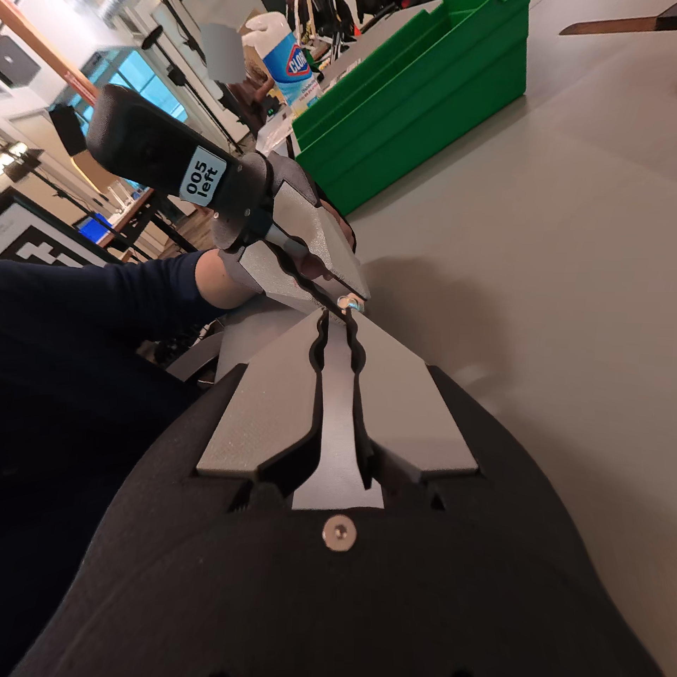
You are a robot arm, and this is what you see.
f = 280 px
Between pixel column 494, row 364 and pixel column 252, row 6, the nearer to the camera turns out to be pixel column 494, row 364.
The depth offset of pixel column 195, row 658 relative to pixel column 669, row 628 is -6.5 cm.
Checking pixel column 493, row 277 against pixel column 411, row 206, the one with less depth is pixel column 493, row 277.
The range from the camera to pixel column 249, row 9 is 447.7 cm.
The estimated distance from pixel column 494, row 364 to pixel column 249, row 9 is 691.2 cm.
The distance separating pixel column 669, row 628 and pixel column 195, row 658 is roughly 16.5 cm.
